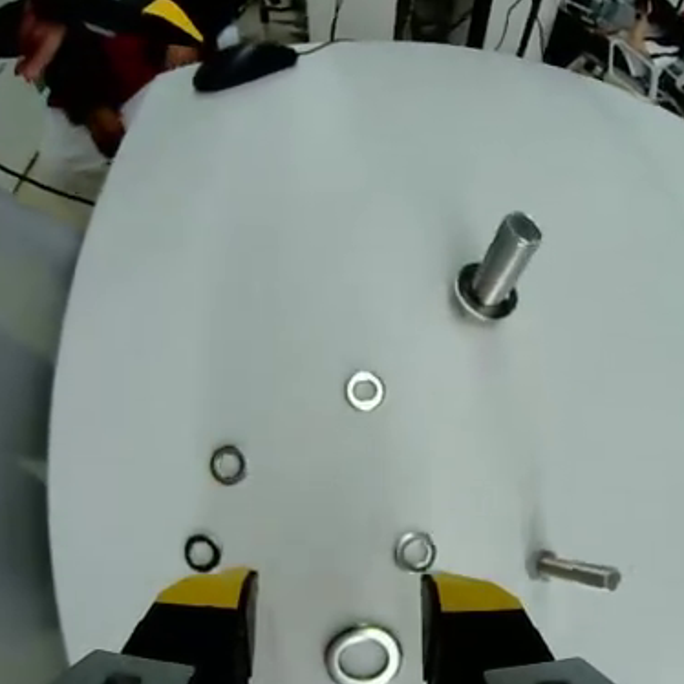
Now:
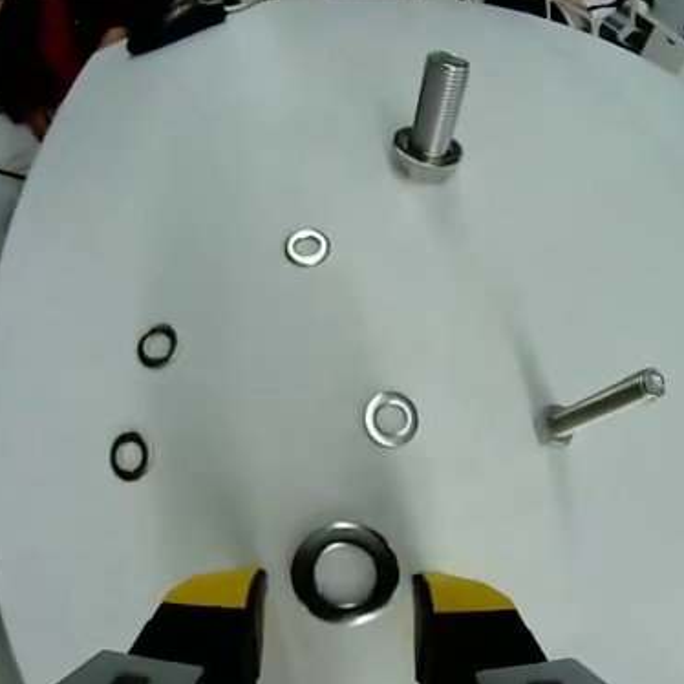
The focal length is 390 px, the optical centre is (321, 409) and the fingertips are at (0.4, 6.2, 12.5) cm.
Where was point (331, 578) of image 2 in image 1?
[353, 659]
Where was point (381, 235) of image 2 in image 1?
[430, 383]
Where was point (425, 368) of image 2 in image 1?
[448, 512]
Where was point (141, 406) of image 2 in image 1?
[212, 515]
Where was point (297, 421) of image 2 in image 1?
[341, 546]
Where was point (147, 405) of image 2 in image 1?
[217, 514]
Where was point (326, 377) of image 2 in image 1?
[368, 513]
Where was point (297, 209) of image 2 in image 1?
[356, 344]
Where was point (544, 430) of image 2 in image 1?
[533, 569]
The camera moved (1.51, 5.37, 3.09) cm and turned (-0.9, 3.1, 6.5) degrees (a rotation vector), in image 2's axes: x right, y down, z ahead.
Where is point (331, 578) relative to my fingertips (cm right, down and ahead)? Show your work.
In image 1: (353, 659)
Lens distortion: too large to triangulate
Depth by eye ≈ 12.2 cm
Right of the camera ≈ 0.3 cm
Down from the camera ≈ 5.7 cm
Offset = (right, down, depth) - fingertips = (0.3, 5.7, 12.2) - (0.4, 6.2, 12.5) = (-0.1, -0.5, -0.3) cm
Between the fingers? yes
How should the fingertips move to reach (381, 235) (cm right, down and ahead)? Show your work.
In image 1: (430, 383)
Lens distortion: too large to triangulate
Depth by eye ≈ 15.5 cm
Right of the camera ≈ 2.6 cm
Down from the camera ≈ -7.5 cm
Offset = (right, down, depth) - fingertips = (2.6, -7.5, 15.5) - (0.4, 6.2, 12.5) = (2.2, -13.7, 3.0) cm
Between the fingers? no
